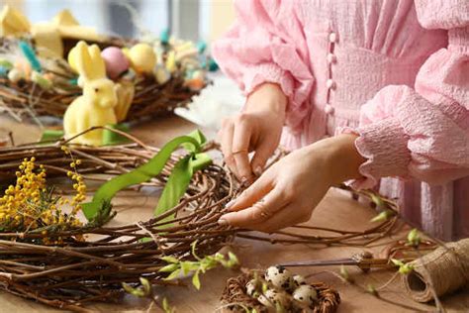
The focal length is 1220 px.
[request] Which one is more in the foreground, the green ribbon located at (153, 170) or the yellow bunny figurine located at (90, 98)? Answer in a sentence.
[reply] Checking the green ribbon located at (153, 170) against the yellow bunny figurine located at (90, 98), the one with less depth is the green ribbon.
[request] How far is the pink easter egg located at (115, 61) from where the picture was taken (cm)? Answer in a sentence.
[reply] From where the picture was taken, the pink easter egg located at (115, 61) is about 197 cm away.
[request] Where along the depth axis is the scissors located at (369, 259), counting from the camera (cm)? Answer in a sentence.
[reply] The picture puts the scissors located at (369, 259) at a depth of 139 cm.
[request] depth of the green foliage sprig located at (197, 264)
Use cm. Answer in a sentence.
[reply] The green foliage sprig located at (197, 264) sits 122 cm from the camera.
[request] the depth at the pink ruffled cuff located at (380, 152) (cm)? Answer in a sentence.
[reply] The estimated depth of the pink ruffled cuff located at (380, 152) from the camera is 144 cm.
